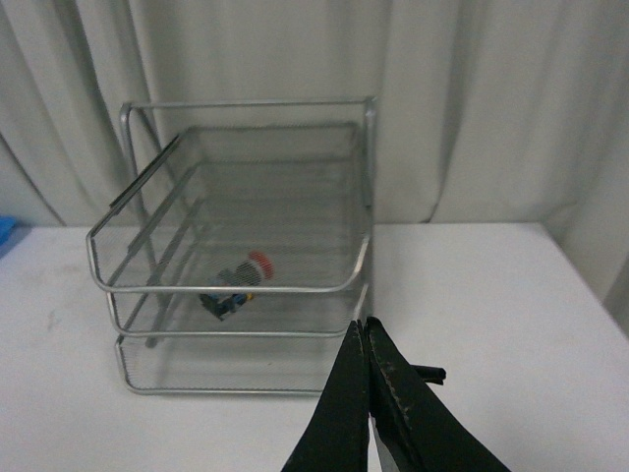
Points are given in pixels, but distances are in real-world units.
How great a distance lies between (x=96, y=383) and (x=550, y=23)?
2.212 ft

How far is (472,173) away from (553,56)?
174 millimetres

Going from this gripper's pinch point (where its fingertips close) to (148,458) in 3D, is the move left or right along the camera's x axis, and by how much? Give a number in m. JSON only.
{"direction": "left", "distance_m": 0.171}

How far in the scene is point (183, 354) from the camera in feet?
1.553

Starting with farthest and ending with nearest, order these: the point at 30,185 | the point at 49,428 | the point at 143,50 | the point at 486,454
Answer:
the point at 30,185
the point at 143,50
the point at 49,428
the point at 486,454

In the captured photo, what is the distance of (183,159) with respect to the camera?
1.693 feet

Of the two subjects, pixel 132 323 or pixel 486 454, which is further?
pixel 132 323

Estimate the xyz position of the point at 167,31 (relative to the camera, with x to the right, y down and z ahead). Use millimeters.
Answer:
(-180, -256, 475)

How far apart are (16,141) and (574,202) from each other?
0.862m

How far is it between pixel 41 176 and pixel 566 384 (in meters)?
0.788

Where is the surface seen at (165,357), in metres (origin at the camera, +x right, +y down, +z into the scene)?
(-0.181, 0.141, 0.471)

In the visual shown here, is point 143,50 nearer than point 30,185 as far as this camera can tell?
Yes

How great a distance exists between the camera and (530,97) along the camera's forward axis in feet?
1.664

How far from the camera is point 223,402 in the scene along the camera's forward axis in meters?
0.424

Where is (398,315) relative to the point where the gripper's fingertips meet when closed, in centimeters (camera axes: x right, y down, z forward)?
(10.1, 7.4, 40.7)

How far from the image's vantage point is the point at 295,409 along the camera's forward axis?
70 millimetres

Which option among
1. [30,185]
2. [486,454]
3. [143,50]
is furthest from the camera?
[30,185]

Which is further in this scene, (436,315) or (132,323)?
(436,315)

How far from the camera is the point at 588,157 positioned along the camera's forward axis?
0.559 meters

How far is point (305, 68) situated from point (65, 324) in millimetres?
462

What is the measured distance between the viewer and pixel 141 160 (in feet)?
1.651

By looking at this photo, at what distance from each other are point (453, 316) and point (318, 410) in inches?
18.68

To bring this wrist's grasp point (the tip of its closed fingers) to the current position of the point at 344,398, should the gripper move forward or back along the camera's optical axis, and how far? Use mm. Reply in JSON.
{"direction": "back", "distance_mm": 30}

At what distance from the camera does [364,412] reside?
0.219ft

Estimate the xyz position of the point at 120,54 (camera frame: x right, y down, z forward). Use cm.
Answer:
(-24.6, -23.6, 49.1)

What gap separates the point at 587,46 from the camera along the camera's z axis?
0.470m

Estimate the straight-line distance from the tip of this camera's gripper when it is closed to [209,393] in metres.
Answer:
0.384
